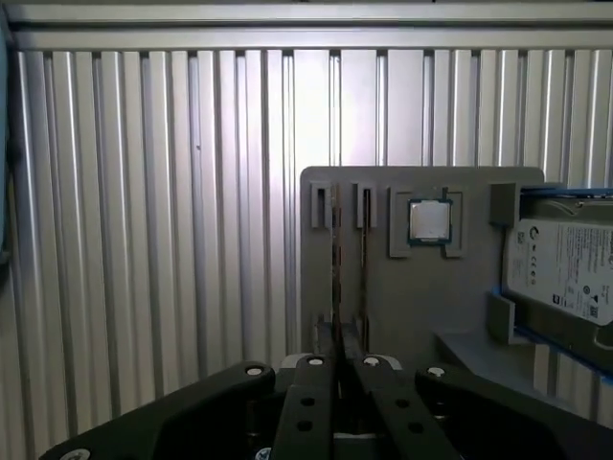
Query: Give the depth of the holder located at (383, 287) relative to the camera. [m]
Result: 0.320 metres
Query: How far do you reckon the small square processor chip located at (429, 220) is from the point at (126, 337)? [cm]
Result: 27.8 centimetres
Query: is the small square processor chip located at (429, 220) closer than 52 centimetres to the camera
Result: yes
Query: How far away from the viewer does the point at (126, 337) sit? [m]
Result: 0.331 metres
